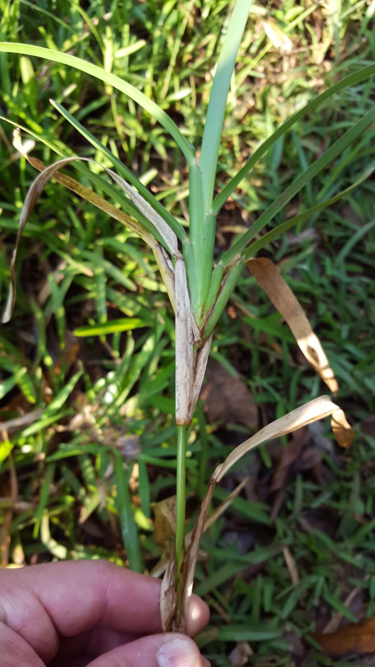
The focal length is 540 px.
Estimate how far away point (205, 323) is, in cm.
17.0
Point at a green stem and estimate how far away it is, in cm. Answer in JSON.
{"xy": [180, 505], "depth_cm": 17.0}
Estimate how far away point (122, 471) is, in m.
0.24
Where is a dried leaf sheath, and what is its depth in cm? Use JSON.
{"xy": [183, 347], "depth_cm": 16.9}
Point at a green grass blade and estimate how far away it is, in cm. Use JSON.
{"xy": [123, 171], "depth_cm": 17.0}
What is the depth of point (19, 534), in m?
0.26
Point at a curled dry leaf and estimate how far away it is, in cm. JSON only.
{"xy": [223, 468], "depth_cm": 17.8}
